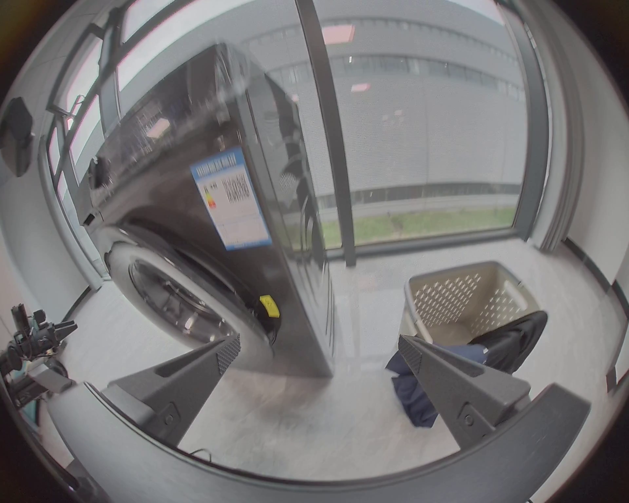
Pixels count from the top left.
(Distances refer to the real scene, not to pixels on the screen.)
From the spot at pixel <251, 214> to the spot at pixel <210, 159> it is 7.3 centimeters.
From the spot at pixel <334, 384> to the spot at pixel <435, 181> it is 114.9 centimeters.
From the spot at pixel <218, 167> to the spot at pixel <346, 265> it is 93.6 centimeters.
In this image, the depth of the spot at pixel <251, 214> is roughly 17.8 centimeters.
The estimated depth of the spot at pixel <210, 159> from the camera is 14.3 centimeters.
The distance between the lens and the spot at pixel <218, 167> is 14.8 centimeters.
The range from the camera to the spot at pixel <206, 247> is 21.0 centimeters.
